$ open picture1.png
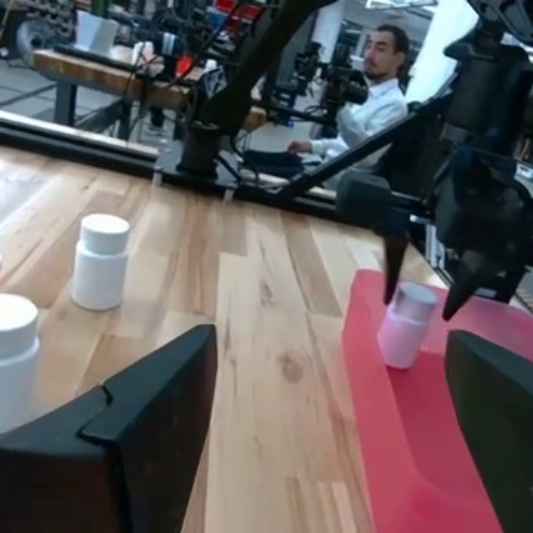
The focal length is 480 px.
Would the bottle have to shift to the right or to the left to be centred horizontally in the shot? Right.
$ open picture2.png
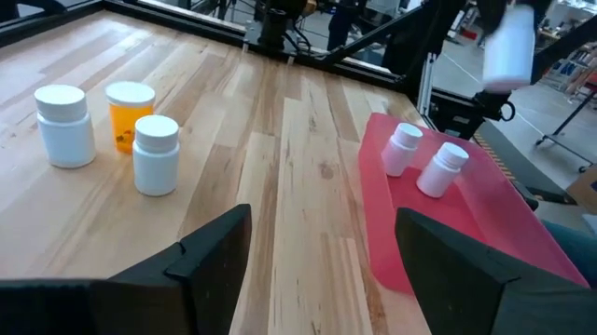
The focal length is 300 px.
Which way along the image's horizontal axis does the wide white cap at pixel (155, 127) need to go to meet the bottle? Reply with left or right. Left.
